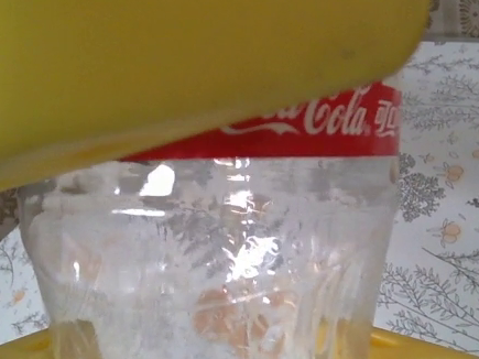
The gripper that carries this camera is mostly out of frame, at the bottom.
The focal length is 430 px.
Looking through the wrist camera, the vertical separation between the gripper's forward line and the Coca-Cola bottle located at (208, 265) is 3.9 cm up.
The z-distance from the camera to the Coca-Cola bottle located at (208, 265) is 5.3 cm.
